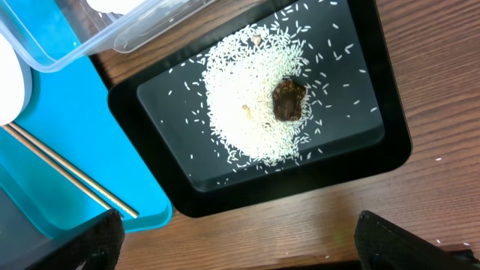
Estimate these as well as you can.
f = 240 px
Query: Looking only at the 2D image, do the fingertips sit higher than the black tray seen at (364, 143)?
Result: No.
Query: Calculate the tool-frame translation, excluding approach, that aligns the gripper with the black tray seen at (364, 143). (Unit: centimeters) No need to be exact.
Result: Right by 14 cm; down by 5 cm.
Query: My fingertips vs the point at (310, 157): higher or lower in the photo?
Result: Lower.
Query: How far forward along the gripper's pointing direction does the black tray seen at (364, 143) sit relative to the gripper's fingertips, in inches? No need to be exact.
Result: 7 in.
